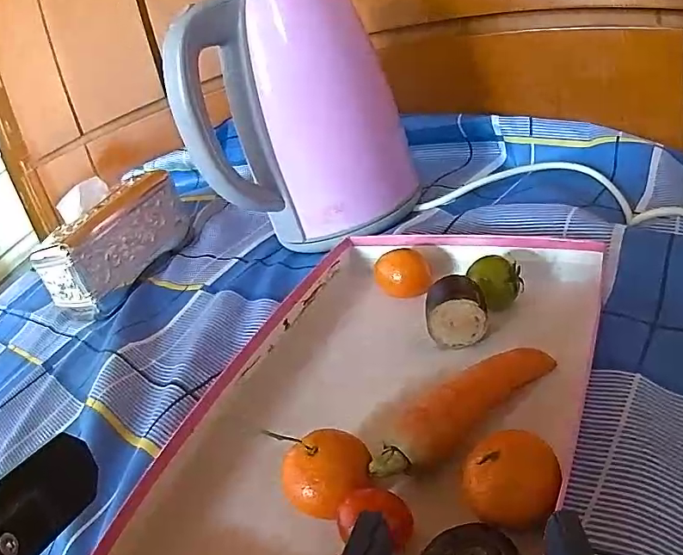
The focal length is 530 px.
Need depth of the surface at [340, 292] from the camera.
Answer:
376 millimetres
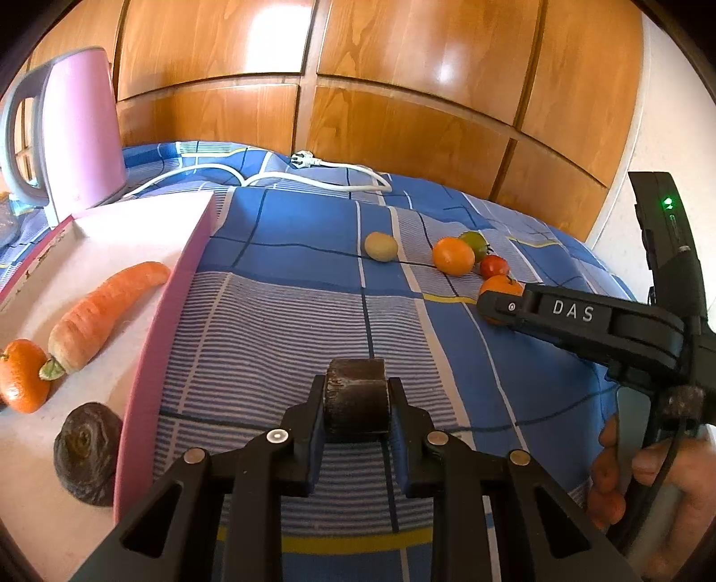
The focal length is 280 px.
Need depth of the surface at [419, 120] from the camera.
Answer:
372 millimetres
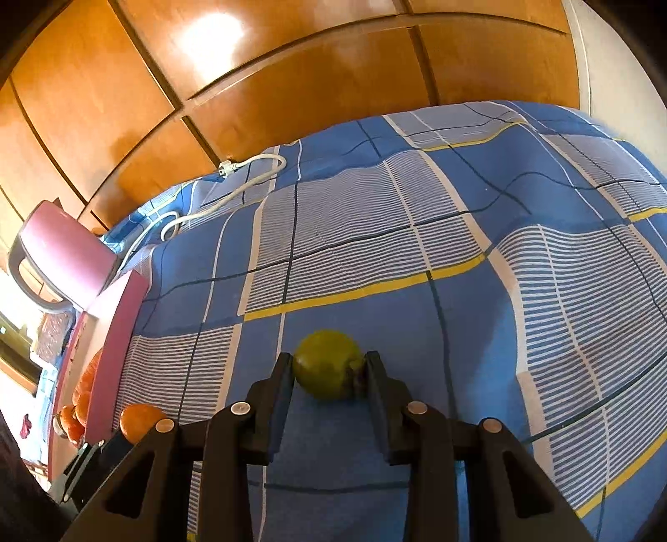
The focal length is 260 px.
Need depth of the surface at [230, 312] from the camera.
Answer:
186 millimetres
